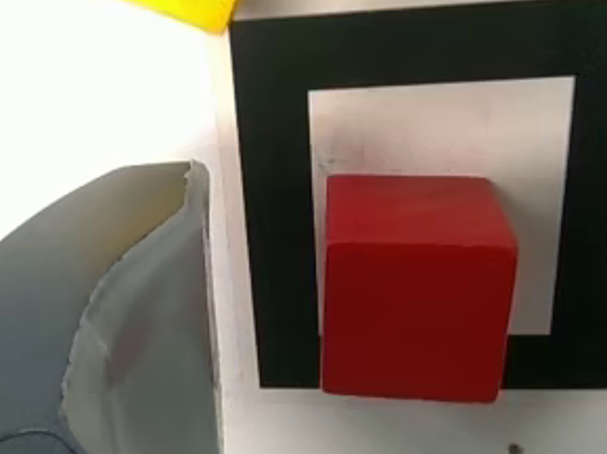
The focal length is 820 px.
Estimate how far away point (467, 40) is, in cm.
18.8
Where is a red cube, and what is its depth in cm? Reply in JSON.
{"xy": [421, 245], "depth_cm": 17.0}
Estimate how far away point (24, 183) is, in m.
0.223
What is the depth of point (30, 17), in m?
0.203
